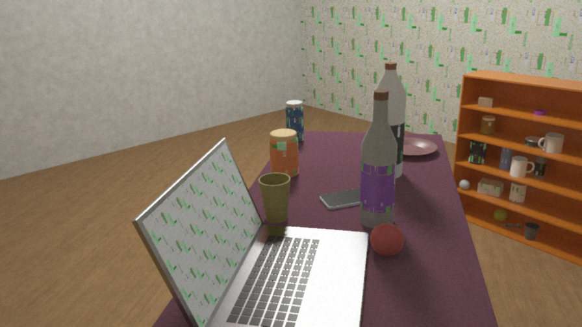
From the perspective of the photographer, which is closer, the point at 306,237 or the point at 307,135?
the point at 306,237

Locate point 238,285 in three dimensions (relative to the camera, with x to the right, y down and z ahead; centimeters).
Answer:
(-9.4, 22.0, 78.6)

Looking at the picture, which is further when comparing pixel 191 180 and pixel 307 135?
pixel 307 135

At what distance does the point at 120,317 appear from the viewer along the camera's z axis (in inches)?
75.80

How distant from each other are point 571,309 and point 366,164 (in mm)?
1516

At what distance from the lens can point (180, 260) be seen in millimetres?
673

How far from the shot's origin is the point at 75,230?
2.660 metres

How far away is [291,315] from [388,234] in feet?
0.839

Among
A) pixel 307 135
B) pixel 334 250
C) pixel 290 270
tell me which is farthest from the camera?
pixel 307 135

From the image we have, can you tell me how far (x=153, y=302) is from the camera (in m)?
2.009

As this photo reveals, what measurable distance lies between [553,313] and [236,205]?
163.7 cm

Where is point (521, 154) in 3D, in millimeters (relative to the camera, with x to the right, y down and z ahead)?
(1260, -52, 2400)

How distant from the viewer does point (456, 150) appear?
2492mm

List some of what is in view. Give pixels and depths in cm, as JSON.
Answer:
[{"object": "cup", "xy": [275, 196], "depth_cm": 97.6}, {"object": "bottle", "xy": [378, 167], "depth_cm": 91.5}, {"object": "jar", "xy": [295, 118], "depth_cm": 147.9}]

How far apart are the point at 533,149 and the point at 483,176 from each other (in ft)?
1.454

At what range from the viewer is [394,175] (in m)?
0.939

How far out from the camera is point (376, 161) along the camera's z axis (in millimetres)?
911

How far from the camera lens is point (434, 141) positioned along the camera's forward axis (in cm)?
147.6
